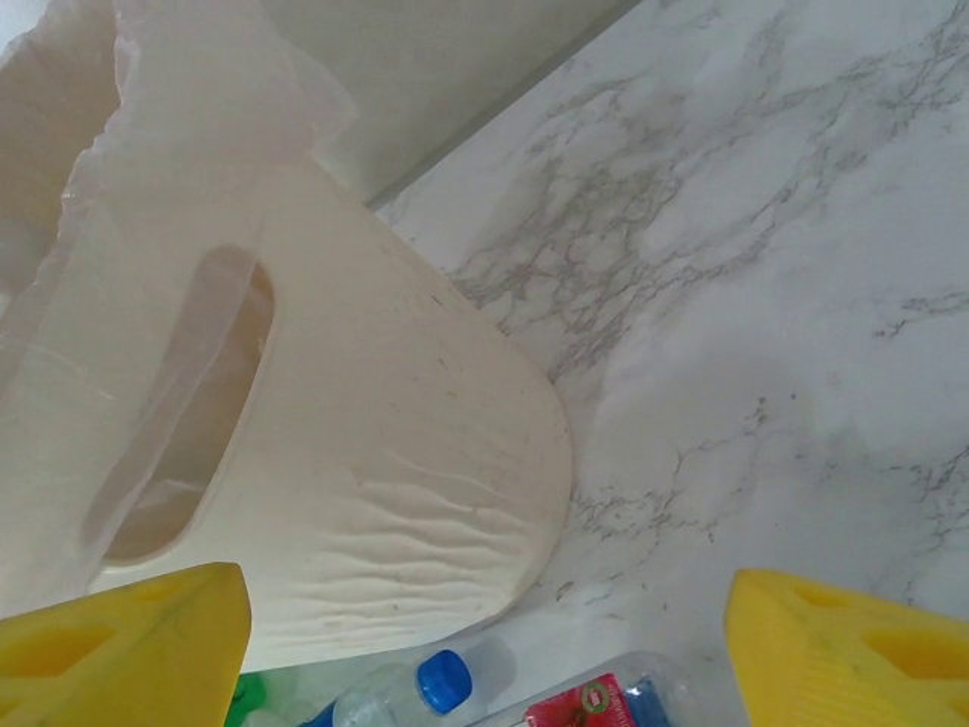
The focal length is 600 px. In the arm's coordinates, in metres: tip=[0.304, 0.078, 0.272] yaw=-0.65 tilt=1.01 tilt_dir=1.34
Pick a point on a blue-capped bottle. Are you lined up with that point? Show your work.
Blue-capped bottle: at (441, 679)
Spot straight below the gripper: (780, 639)
Offset right in the image ≈ -0.173 m
Offset up in the image ≈ -0.020 m
Image right, in the arm's axes = (cos(yaw), sin(yaw)) = (cos(-0.65), sin(-0.65)) = (0.796, -0.605)
Image up, in the arm's axes = (-sin(yaw), cos(yaw)) = (0.605, 0.796)
Move = offset right · image right + offset up · image up = -0.173 · (0.796, -0.605) + (-0.020) · (0.605, 0.796) = (-0.150, 0.089) m
Goal = tip + move = (0.304, 0.078) + (-0.150, 0.089) = (0.154, 0.167) m
Distance to move = √((-0.150)² + 0.089²) = 0.174 m
Lined up (within 0.02 m)? 0.174 ≥ 0.02, so no
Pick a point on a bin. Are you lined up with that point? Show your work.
Bin: at (380, 456)
Spot straight below the gripper: (780, 639)
Offset right in the image ≈ -0.093 m
Offset up in the image ≈ 0.058 m
Image right, in the arm's axes = (cos(yaw), sin(yaw)) = (cos(-0.65), sin(-0.65)) = (0.796, -0.605)
Image up, in the arm's axes = (-sin(yaw), cos(yaw)) = (0.605, 0.796)
Move = offset right · image right + offset up · image up = -0.093 · (0.796, -0.605) + 0.058 · (0.605, 0.796) = (-0.039, 0.102) m
Goal = tip + move = (0.304, 0.078) + (-0.039, 0.102) = (0.265, 0.180) m
Distance to move = √((-0.039)² + 0.102²) = 0.109 m
Lined up (within 0.02 m)? 0.109 ≥ 0.02, so no
